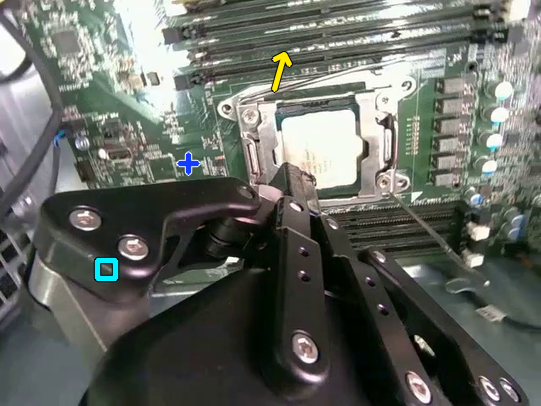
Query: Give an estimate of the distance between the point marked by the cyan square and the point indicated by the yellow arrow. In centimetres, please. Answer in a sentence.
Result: distance from the point marked by the cyan square to the point indicated by the yellow arrow is roughly 13.9 centimetres
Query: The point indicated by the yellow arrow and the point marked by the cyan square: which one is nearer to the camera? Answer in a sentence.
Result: Out of the point indicated by the yellow arrow and the point marked by the cyan square, closest to the camera is the point marked by the cyan square.
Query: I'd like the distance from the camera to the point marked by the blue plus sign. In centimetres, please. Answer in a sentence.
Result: From where the picture was taken, the point marked by the blue plus sign is about 19.8 centimetres away.
